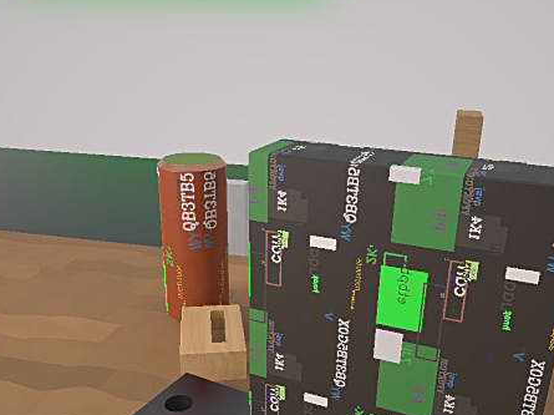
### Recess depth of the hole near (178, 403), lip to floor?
approximately 0.007 metres

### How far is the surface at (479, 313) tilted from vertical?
approximately 0 degrees

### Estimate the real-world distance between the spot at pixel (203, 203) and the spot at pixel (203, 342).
approximately 0.105 metres

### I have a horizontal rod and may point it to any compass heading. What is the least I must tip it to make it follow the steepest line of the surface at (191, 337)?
approximately 0 degrees

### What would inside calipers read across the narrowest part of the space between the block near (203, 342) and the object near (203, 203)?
approximately 0.007 metres

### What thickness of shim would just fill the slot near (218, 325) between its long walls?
approximately 0.011 metres

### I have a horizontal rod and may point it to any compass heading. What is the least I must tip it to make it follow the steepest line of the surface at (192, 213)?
approximately 90 degrees

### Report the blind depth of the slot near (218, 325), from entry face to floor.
approximately 0.017 metres

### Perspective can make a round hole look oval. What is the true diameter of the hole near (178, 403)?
approximately 0.017 metres

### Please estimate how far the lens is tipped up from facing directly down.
approximately 73 degrees

